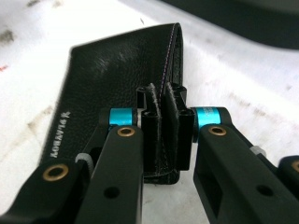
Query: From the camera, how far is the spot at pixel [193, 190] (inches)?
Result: 4.5
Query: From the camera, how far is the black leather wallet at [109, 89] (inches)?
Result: 5.2
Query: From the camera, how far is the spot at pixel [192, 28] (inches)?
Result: 7.2
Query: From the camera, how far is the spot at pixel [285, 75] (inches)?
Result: 5.6
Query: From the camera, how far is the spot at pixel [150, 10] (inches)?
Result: 8.1
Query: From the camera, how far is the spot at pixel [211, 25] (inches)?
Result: 7.0
